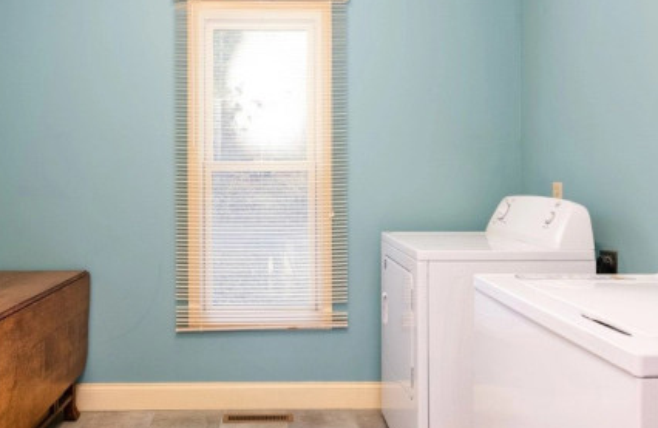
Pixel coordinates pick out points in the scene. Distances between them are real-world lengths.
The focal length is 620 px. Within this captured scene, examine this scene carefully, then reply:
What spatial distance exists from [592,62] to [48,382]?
7.98 ft

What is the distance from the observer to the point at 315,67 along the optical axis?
3.00 metres

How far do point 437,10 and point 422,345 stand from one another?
5.60ft

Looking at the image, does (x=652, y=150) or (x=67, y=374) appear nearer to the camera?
(x=652, y=150)

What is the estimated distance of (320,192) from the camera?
3.02 meters

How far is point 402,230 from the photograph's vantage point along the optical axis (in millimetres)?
3083

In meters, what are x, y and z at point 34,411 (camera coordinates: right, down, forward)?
(-1.08, 0.73, 2.19)

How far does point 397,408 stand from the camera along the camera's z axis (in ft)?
8.46

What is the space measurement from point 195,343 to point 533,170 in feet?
5.98

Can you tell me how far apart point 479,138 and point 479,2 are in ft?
2.19

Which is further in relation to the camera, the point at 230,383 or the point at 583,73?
the point at 230,383

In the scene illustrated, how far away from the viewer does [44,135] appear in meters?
2.90

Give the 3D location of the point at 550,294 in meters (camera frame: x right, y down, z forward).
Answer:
(0.45, 0.16, 1.30)

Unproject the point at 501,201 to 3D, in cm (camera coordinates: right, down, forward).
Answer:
(80, -6, 300)

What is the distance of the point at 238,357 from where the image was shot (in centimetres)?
303

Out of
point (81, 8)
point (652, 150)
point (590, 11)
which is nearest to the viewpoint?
point (652, 150)

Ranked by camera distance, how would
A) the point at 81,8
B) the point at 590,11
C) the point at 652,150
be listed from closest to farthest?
the point at 652,150, the point at 590,11, the point at 81,8

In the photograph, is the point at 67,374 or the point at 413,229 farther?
the point at 413,229

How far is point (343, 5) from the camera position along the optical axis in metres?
3.02

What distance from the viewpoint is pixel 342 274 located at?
3058 millimetres

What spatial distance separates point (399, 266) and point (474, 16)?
1.38 m

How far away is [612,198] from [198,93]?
1.84m

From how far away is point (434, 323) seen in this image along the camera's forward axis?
2.21 meters
